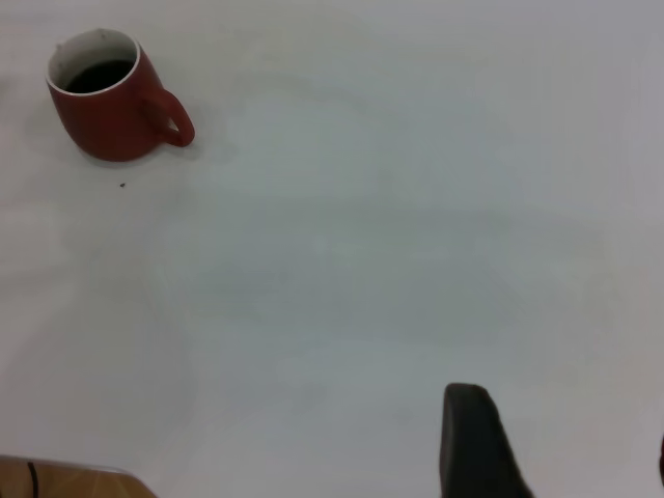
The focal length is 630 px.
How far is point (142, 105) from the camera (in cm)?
48.1
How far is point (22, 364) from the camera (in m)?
0.439
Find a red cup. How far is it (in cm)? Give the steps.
Position in the image: (105, 120)
Edge pixels: (68, 131), (156, 73)
Size in pixels = sqrt((156 - 68)^2 + (131 - 73)^2) = 105 px
True size ≈ 8.1 cm
Distance from the camera = focal length * true size / size in pixels = 630 * 8.1 / 105 = 48.6 cm
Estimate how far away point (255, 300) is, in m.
0.463
